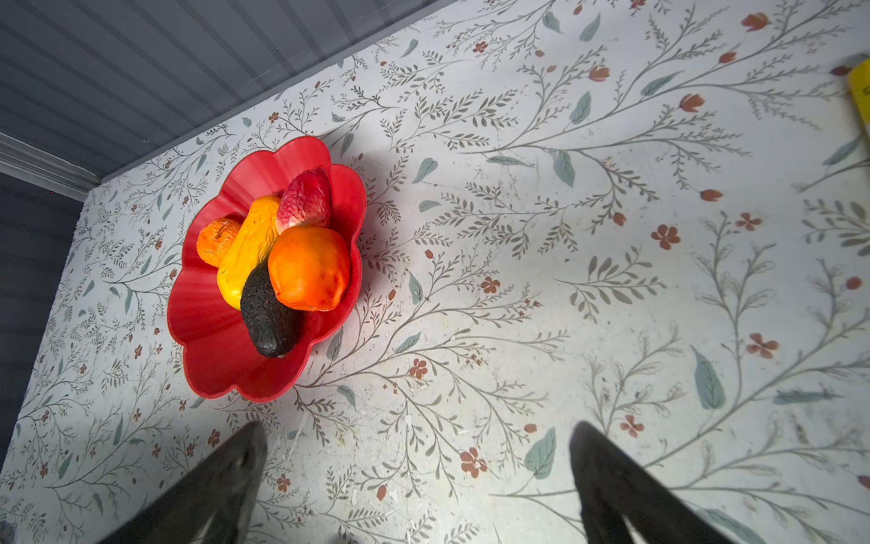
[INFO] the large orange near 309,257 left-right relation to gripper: left
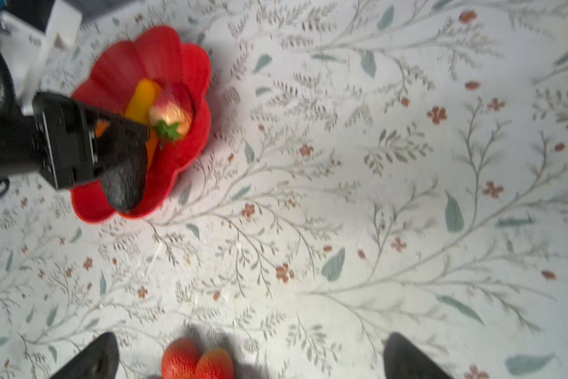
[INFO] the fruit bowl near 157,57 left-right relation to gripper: left
